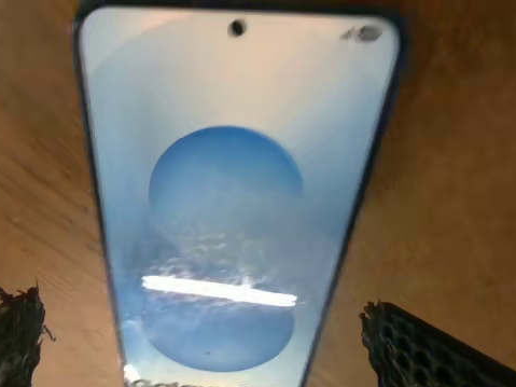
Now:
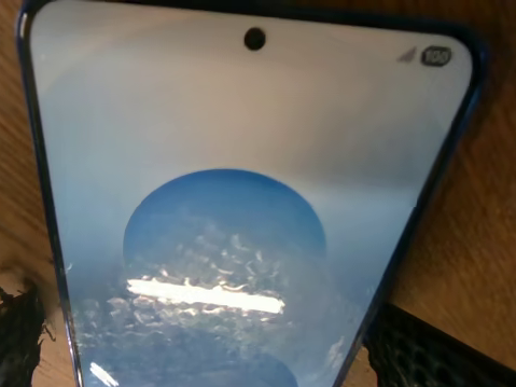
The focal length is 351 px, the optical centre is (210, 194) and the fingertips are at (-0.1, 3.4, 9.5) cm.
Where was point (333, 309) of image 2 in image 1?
[314, 244]
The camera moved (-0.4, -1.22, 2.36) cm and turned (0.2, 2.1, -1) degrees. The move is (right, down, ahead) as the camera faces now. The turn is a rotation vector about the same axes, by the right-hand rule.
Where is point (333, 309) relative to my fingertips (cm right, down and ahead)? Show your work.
Match in image 1: (314, 244)
Lens distortion: small
Without the rotation = (314, 244) rotated by (-0.2, -2.1, 1) degrees = (299, 246)
Shift in y = 246 - 309 = -63 px
Pixels from centre = 246 - 194 = 52 px
Depth = (focal length × move down - pixels from centre × move ahead) / shift = (351 × (-1.22) - 52 × 2.36) / (-63) = (-428.22 - 122.72) / (-63) = -550.94 / (-63) = 8.7 cm
Right of the camera = (x - centre x) × depth / focal length = (333 - 210) × 8.7 / 351 = 3.0 cm
Down from the camera = (y - centre y) × depth / focal length = (309 - 194) × 8.7 / 351 = 2.9 cm
From the fingertips = (right, down, depth) - fingertips = (3.0, 2.9, 8.7) - (-0.1, 3.4, 9.5) = (3.1, -0.5, -0.8) cm
Would closing now pinch that exact spot? maybe
